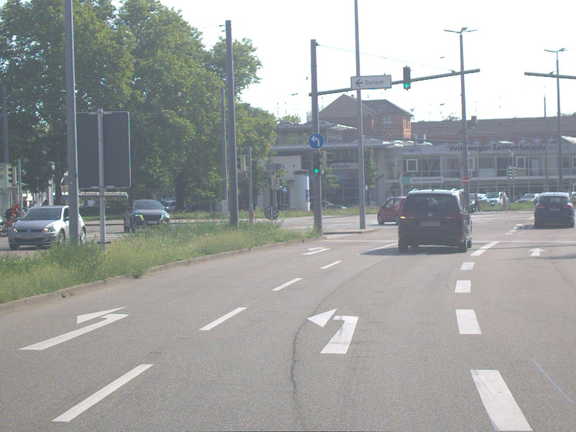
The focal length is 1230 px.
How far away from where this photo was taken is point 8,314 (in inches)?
630

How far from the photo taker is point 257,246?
107ft

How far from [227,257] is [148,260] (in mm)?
6422

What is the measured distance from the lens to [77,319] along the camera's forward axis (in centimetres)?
1530

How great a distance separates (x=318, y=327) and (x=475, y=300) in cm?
453

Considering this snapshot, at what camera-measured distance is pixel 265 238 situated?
34.1m

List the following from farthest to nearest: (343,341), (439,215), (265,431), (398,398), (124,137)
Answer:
1. (439,215)
2. (124,137)
3. (343,341)
4. (398,398)
5. (265,431)

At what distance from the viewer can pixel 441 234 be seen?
107ft

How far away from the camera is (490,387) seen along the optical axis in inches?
398

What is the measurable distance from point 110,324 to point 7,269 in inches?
180

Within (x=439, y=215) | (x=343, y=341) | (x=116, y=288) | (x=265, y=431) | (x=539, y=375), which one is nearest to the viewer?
(x=265, y=431)

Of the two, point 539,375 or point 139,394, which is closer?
point 139,394

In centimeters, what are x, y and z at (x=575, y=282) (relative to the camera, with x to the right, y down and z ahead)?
(514, 118, 2204)

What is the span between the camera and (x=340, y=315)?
52.8ft

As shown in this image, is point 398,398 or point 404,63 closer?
point 398,398

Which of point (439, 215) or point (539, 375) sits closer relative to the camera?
point (539, 375)

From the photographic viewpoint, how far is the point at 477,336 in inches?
542

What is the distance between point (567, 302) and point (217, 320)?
5.74 metres

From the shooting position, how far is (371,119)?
173 ft

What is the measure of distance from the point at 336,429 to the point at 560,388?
8.88ft

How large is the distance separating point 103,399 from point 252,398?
112 cm

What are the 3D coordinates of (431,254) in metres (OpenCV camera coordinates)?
(3.68, 0.97, 31.57)

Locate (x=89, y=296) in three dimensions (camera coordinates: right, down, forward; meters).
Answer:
(-3.05, 1.22, 18.89)
